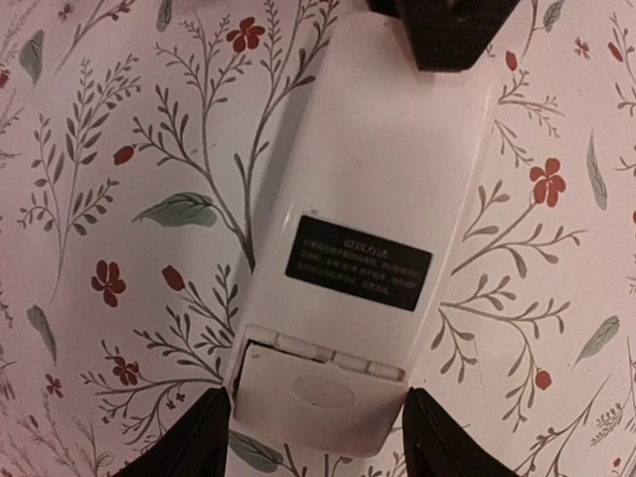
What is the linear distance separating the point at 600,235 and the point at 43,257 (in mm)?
232

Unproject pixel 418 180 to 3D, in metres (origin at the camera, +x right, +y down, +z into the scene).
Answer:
(0.028, -0.014, 0.087)

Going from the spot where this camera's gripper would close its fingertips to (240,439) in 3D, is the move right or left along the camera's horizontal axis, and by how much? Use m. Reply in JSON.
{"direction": "left", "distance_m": 0.029}

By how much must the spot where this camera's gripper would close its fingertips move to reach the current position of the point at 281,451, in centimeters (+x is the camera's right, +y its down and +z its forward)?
(-1.3, 3.1, 1.8)

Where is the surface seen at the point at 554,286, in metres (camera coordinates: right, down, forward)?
(0.090, 0.020, 0.105)

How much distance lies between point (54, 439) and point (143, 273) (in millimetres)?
118

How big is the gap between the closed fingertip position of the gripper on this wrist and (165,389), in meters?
0.06

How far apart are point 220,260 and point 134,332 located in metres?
0.05

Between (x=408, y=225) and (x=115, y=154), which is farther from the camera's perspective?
(x=115, y=154)

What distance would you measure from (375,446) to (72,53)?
19.5cm

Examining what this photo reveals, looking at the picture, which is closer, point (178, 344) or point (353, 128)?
point (353, 128)

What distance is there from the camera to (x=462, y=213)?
0.09 meters

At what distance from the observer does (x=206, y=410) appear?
0.08 metres

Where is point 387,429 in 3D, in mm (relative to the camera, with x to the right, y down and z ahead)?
(22, 60, 91)

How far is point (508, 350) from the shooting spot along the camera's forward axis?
10.6 cm

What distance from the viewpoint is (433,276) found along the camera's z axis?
88 mm

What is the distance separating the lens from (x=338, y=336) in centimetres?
9.0

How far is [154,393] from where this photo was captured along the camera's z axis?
112mm

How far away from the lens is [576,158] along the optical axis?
4.06 inches

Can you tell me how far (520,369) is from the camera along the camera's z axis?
0.11m

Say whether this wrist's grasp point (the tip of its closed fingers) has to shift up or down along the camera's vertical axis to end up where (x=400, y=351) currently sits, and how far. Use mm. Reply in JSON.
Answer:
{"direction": "up", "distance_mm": 19}

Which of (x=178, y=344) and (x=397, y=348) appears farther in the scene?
(x=178, y=344)

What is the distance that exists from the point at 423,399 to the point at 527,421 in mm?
71

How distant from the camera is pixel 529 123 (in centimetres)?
10.4

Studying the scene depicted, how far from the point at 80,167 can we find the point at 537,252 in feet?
0.58
